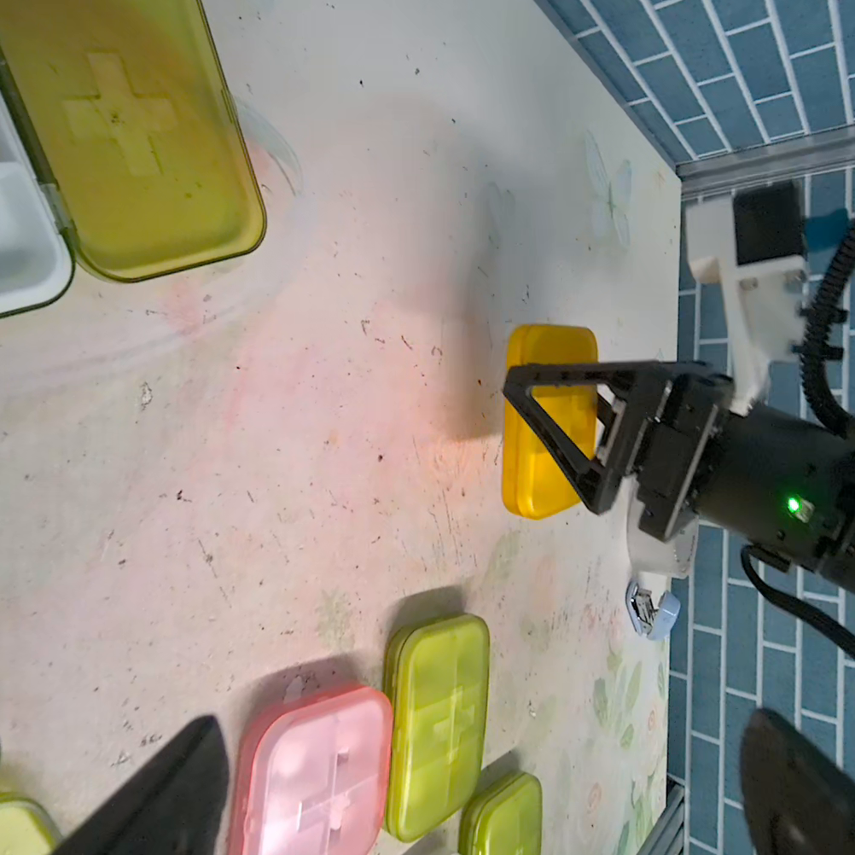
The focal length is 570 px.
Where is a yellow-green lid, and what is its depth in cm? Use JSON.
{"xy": [100, 36], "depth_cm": 18.9}
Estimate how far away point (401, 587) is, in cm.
30.8
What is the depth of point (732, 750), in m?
0.70
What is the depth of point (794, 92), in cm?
57.3
